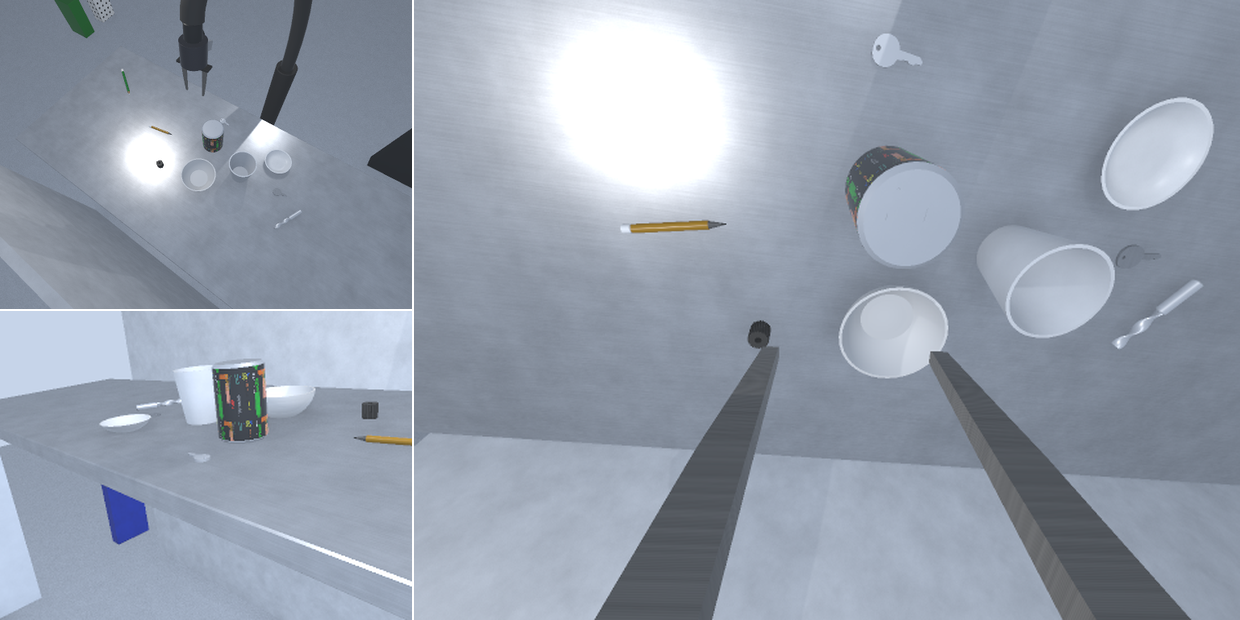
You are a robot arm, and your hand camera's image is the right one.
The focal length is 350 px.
Distance from the claw tips to the cup at [1047, 283] is estimated at 31.9cm.
Distance from the claw tips to the key at [892, 52] is estimated at 27.8cm.
The remaining forward travel before the fingers are even with the pen at [668, 227] is 24.5cm.
The axial distance from the jaws to the can at [903, 208] is 14.5cm.
In the pointing direction, the distance still to close between the jaws and the bowl at [892, 331] is 27.8cm.
